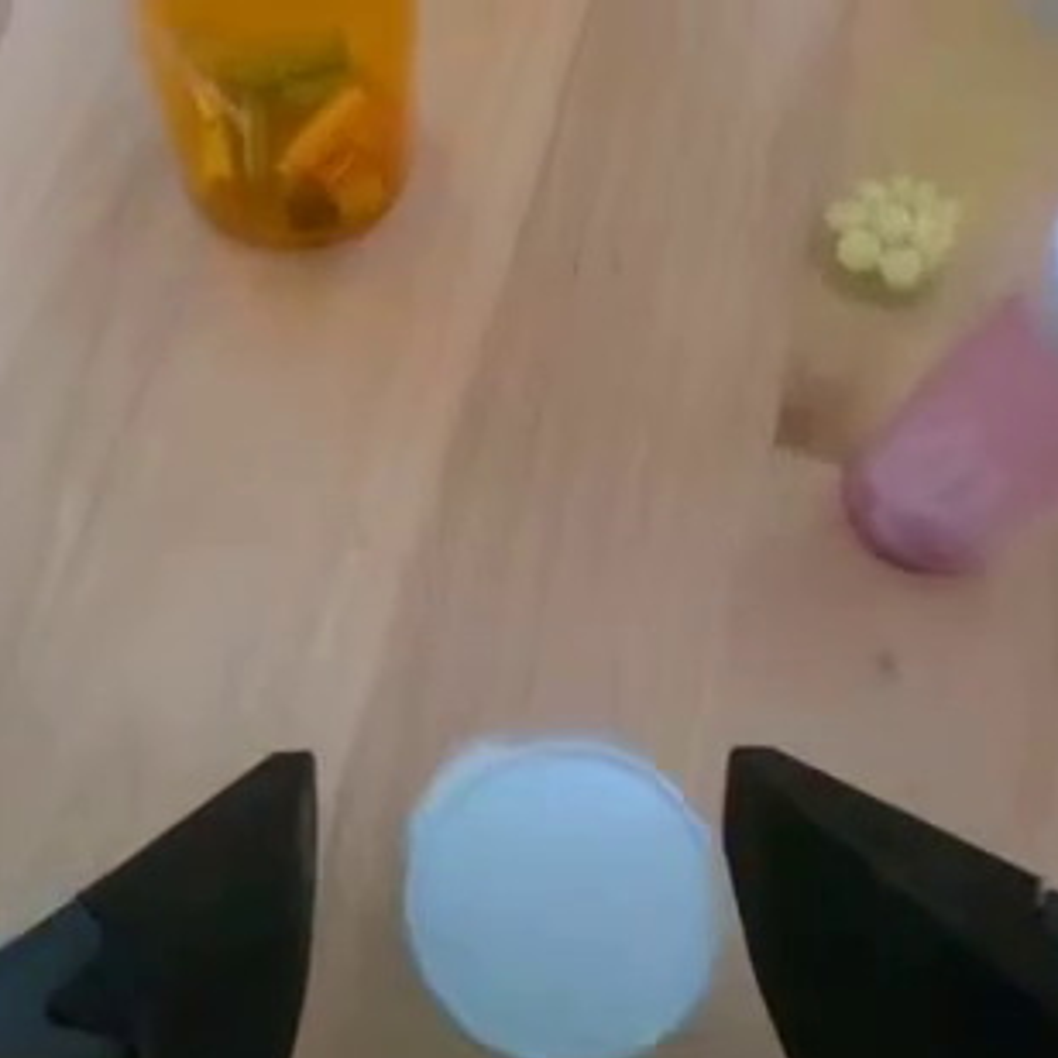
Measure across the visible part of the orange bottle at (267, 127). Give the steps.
Actual size ~ 3.4 cm
Opposite edges: (170, 127), (410, 127)
Apparent size = 410 - 170 = 240 px
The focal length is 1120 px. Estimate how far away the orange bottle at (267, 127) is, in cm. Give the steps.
Distance from the camera = focal length * actual size / apparent size = 1120 * 3.4 / 240 = 15.9 cm
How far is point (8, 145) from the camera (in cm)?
17.4
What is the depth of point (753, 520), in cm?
16.1
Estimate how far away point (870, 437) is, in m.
0.166
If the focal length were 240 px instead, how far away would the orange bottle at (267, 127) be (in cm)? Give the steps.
Distance from the camera = focal length * actual size / apparent size = 240 * 3.4 / 240 = 3.4 cm
